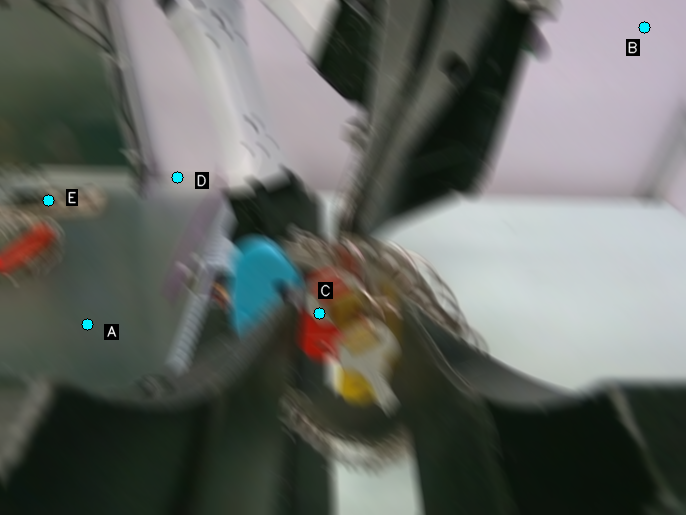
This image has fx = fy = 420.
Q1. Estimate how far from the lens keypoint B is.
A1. 68.8 centimetres.

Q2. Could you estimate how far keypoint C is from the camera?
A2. 15.7 centimetres.

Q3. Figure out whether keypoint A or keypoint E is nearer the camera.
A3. Keypoint A.

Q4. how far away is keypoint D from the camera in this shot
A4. 78.4 centimetres.

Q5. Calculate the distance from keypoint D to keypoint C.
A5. 72.1 centimetres.

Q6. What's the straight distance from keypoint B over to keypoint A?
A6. 93.9 centimetres.

